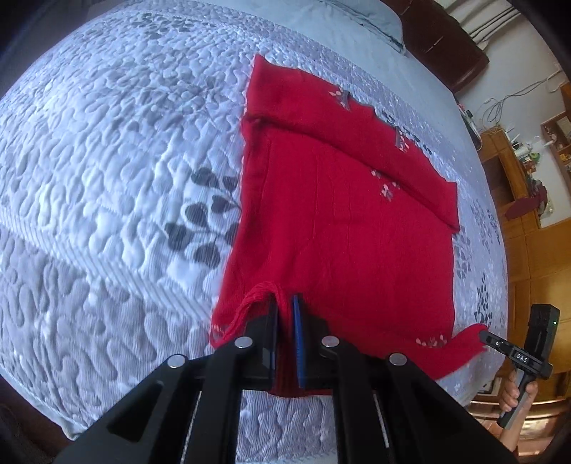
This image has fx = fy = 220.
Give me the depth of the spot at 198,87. About 0.212 m.
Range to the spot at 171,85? 0.193 m or so.
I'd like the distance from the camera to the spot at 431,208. The depth is 0.361 m.
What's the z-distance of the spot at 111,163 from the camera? Somewhere near 0.141 m.
